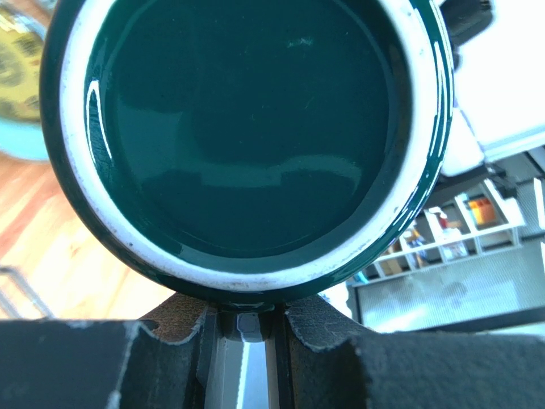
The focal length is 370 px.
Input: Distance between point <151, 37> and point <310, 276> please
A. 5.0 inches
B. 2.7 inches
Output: B
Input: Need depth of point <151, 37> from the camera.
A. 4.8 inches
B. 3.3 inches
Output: B
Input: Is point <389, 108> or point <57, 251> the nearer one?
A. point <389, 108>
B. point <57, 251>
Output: A
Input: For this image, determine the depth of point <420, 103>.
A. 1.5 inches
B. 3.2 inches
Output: B
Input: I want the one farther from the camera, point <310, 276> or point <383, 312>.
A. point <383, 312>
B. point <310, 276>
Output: A
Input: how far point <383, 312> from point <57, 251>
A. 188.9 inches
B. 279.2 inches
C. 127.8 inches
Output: A
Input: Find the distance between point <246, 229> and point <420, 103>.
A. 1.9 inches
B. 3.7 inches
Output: A
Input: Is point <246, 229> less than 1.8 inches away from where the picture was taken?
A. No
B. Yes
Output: A
